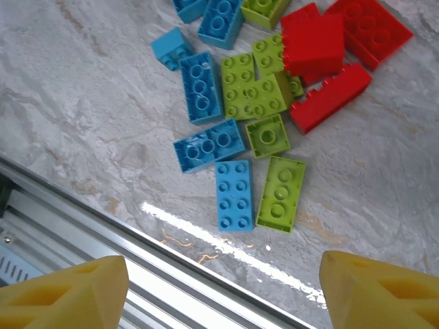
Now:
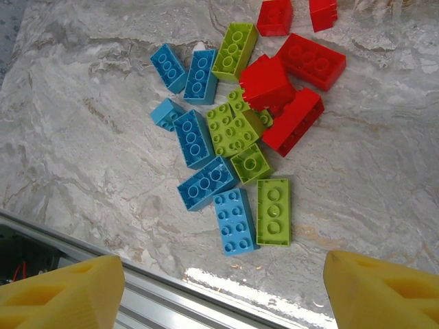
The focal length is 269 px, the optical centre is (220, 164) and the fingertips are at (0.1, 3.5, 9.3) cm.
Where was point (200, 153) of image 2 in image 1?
[208, 109]
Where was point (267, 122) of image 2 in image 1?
[296, 90]
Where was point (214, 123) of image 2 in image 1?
[230, 75]
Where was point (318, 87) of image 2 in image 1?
[365, 64]
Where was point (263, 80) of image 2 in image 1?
[315, 41]
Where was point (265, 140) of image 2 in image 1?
[294, 115]
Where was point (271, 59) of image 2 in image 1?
[327, 16]
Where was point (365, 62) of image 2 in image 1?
[426, 47]
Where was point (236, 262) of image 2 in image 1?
[226, 235]
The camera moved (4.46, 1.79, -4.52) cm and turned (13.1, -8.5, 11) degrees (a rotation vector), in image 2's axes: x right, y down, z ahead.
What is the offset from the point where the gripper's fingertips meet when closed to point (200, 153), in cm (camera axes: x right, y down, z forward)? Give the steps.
Same point in image 1: (208, 109)
Lens distortion: small
Corrected for the turn = (208, 109) rotated by (-13.1, 8.5, -11) degrees = (244, 170)
Disparity in x = 244 - 200 = 44 px
Pixels from centre = 244 - 220 = 24 px
Depth = (focal length · move right - pixels from centre · move ahead) / disparity = (269 · 4.46 - 24 · (-4.52)) / 44 = (1199.74 - (-108.48)) / 44 = 1308.22 / 44 = 29.7 cm
Right of the camera = (x - centre x) · depth / focal length = (200 - 220) · 29.7 / 269 = -2.2 cm
Down from the camera = (y - centre y) · depth / focal length = (153 - 164) · 29.7 / 269 = -1.2 cm
Offset = (right, down, depth) - fingertips = (-2.2, -1.2, 29.7) - (0.1, 3.5, 9.3) = (-2.3, -4.7, 20.4) cm
Between the fingers? no
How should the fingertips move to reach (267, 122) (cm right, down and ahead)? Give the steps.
Same point in image 1: (296, 90)
Lens distortion: small
Corrected for the turn = (296, 90) rotated by (-13.1, 8.5, -11) degrees = (327, 134)
Disparity in x = 327 - 267 = 60 px
Pixels from centre = 327 - 220 = 107 px
Depth = (focal length · move right - pixels from centre · move ahead) / disparity = (269 · 4.46 - 107 · (-4.52)) / 60 = (1199.74 - (-483.64)) / 60 = 1683.38 / 60 = 28.1 cm
Right of the camera = (x - centre x) · depth / focal length = (267 - 220) · 28.1 / 269 = 4.9 cm
Down from the camera = (y - centre y) · depth / focal length = (122 - 164) · 28.1 / 269 = -4.4 cm
Offset = (right, down, depth) - fingertips = (4.9, -4.4, 28.1) - (0.1, 3.5, 9.3) = (4.8, -7.9, 18.8) cm
Between the fingers? no
